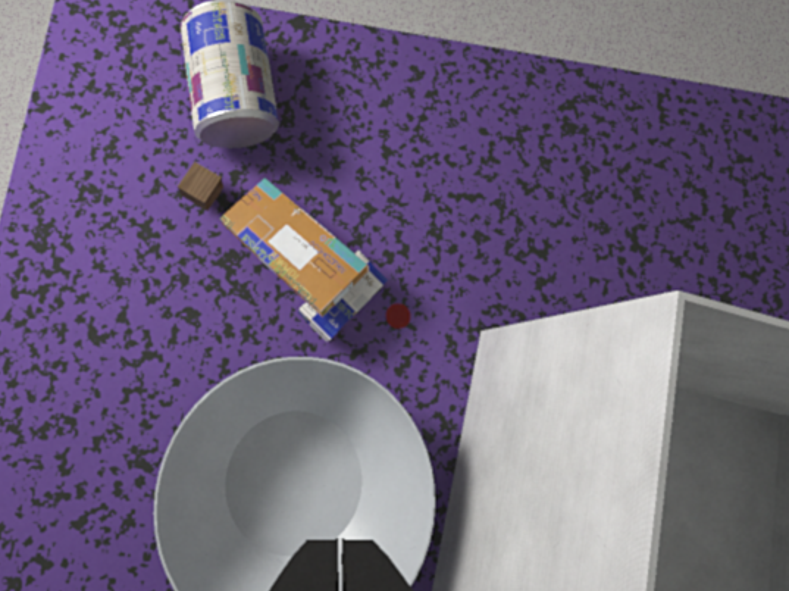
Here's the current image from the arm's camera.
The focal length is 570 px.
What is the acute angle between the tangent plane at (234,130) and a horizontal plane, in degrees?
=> 90
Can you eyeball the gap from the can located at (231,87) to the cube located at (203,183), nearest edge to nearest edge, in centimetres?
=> 2.0
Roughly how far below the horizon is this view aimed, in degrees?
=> 76
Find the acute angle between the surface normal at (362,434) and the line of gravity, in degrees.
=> 42
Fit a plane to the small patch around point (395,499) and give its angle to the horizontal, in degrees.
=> 51
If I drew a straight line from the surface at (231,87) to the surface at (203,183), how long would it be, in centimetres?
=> 8.6
